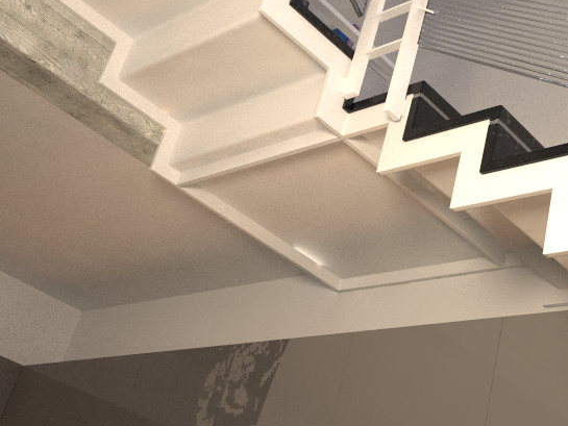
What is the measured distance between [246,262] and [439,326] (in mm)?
1443

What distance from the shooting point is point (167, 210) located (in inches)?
151

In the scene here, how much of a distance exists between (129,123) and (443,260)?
48.6 inches

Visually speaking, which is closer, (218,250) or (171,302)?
(218,250)

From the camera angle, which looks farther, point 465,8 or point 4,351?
point 4,351

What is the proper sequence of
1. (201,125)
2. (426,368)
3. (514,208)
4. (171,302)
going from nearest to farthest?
(514,208), (426,368), (201,125), (171,302)

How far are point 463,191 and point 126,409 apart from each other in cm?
212

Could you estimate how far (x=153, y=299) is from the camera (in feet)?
15.9

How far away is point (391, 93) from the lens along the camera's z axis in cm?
254

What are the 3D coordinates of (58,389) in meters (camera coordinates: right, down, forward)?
(-1.01, 0.80, 4.33)

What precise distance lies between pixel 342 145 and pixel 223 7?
56 centimetres

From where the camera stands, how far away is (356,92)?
2708mm

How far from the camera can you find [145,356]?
3945 millimetres

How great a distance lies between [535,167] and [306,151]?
1015 mm

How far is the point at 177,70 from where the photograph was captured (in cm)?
308

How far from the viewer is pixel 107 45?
3252mm

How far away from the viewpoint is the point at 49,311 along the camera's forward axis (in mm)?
5234

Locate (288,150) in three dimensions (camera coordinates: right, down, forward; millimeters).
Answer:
(15, -196, 2907)

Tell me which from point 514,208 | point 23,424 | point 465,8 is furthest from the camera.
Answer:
point 23,424

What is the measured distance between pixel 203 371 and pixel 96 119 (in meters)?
1.04

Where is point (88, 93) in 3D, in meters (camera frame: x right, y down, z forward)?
(-0.65, -0.40, 3.17)

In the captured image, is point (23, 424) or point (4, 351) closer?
point (23, 424)

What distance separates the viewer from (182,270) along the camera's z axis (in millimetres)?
4381
